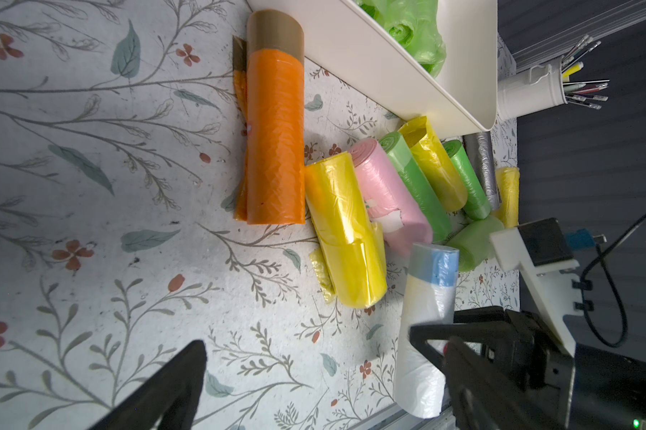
**Question:** If a person looks straight into the lens, is the orange roll near (274,181) on their right side relative to the boxed pink roll near (392,205)?
**Answer:** yes

**Question:** Trimming the picture from its right side, which would disappear sooner: the orange roll near (274,181) or the yellow roll near (425,145)?
**Answer:** the yellow roll

